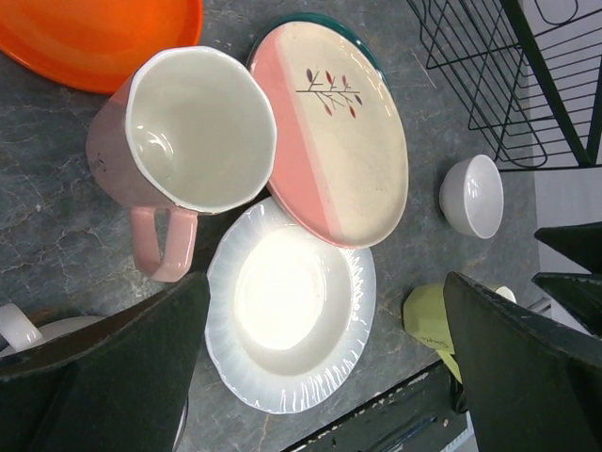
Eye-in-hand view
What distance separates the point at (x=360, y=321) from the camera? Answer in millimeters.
about 389 mm
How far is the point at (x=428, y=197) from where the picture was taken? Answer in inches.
about 20.7 in
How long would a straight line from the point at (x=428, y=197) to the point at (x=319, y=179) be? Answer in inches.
about 9.2 in
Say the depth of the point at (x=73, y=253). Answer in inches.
about 10.6 in
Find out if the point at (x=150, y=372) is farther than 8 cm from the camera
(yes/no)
yes
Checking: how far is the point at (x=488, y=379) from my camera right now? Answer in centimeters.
about 10.2 cm
